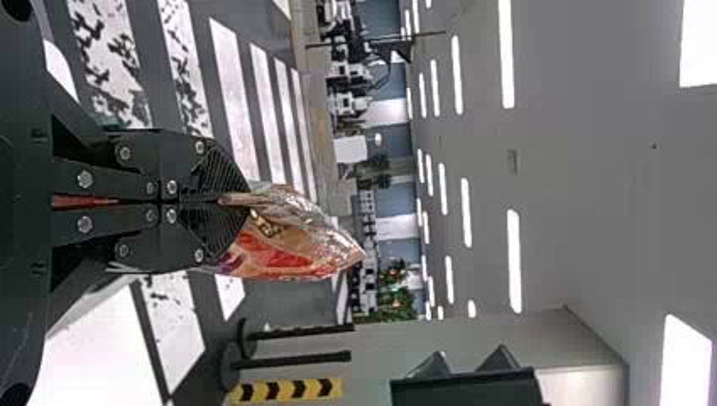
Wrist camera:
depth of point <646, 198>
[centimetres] 205 centimetres
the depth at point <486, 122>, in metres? 4.89 metres
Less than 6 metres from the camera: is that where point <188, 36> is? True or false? true
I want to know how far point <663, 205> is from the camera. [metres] 1.92 metres
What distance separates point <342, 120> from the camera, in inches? 406 inches
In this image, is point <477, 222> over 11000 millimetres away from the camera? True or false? false
